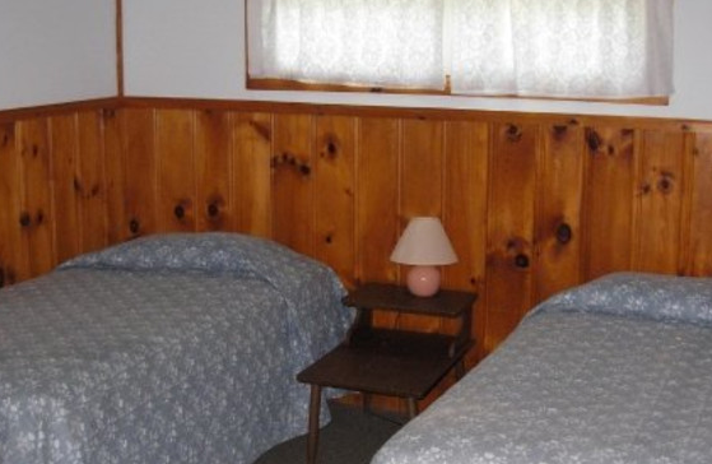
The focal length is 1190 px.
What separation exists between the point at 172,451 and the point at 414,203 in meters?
1.39

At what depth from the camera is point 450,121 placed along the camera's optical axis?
417 centimetres

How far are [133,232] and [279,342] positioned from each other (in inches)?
42.8

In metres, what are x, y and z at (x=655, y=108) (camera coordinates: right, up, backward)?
(0.98, 0.40, -3.93)

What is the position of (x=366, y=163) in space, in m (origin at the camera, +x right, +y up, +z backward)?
(0.04, 0.25, -4.31)

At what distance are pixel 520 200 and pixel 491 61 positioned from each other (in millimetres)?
487

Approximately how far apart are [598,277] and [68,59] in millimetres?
2091

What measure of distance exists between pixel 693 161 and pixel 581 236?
45 centimetres

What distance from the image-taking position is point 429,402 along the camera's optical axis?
14.2 ft

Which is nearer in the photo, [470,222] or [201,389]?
[201,389]

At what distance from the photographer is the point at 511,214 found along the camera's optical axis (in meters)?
4.14

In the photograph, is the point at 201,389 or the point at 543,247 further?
the point at 543,247

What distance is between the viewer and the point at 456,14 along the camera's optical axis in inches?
161

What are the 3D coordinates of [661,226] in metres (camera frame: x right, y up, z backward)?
(1.02, 0.02, -3.98)

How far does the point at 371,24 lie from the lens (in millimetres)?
4198

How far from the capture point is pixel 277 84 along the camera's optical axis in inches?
174

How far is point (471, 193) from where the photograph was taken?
165 inches

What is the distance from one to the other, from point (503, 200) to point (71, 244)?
164 cm

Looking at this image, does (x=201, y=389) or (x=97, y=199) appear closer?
(x=201, y=389)

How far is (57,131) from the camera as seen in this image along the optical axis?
4.36 meters

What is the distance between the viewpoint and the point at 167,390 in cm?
329
